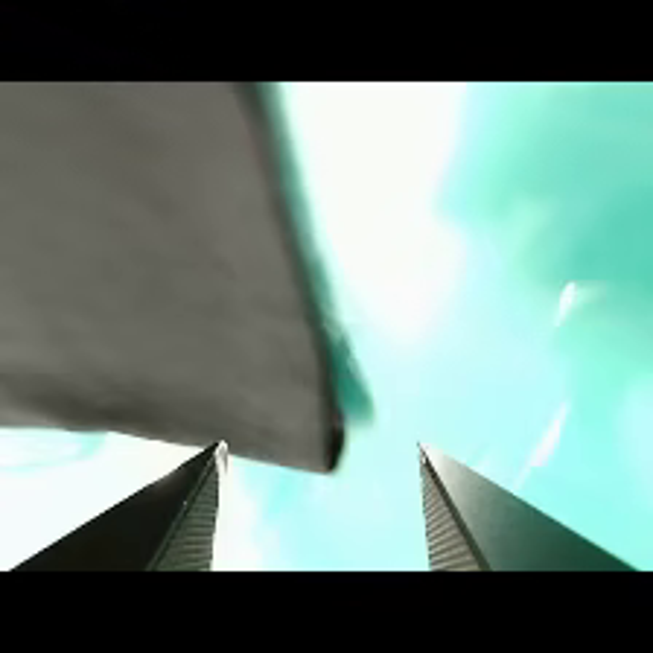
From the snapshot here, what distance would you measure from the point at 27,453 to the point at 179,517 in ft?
0.945

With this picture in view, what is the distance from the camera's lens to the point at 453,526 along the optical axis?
0.474 ft

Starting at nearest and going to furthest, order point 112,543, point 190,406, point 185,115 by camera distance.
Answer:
point 112,543 → point 185,115 → point 190,406

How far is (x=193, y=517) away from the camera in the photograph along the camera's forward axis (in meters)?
0.139

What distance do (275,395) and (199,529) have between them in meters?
0.155

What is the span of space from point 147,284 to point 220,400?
0.066 meters

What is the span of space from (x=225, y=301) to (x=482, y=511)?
16.6 cm

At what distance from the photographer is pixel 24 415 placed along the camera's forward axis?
0.364 metres

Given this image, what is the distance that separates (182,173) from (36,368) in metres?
0.148

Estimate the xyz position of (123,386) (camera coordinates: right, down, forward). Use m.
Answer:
(-0.078, 0.011, 0.325)

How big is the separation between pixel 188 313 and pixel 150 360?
3.8 cm

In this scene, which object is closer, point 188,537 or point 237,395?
point 188,537

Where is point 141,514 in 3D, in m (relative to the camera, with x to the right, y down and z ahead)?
(-0.026, 0.028, 0.123)

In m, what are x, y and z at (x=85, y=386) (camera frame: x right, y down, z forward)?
(-0.099, 0.012, 0.334)

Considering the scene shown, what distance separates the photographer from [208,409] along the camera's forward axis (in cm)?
31.7

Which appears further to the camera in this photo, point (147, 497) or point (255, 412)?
point (255, 412)

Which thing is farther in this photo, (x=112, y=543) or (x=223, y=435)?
(x=223, y=435)

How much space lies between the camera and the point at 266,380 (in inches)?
11.55

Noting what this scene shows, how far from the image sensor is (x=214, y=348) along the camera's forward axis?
0.291 m

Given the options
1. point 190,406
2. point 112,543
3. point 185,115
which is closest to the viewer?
point 112,543

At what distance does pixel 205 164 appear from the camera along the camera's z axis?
23.6 cm

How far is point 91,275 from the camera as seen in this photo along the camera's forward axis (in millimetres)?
285

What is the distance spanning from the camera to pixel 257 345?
0.282 meters
